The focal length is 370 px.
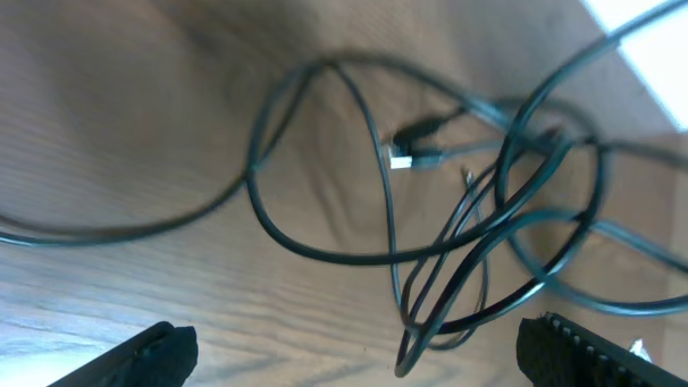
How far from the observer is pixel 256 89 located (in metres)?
0.250

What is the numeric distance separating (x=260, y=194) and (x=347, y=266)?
9.2cm

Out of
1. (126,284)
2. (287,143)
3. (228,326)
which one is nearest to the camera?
(126,284)

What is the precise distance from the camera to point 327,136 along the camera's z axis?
0.281m

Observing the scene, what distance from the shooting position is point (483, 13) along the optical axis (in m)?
0.387

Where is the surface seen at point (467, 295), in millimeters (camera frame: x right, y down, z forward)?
(127, 106, 375)

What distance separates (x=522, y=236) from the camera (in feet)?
1.399

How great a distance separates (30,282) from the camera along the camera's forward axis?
0.185m

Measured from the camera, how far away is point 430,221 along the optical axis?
34.5cm

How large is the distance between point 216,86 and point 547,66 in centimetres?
42.1

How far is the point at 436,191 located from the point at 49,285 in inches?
11.45

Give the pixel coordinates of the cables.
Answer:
(442, 254)

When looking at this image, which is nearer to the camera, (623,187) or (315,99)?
(315,99)

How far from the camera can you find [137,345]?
73 millimetres

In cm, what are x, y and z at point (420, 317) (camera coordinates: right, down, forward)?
(7.1, 11.4, 33.6)

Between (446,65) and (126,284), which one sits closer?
(126,284)

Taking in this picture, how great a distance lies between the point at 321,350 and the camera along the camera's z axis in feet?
0.915

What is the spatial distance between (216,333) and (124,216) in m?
0.091
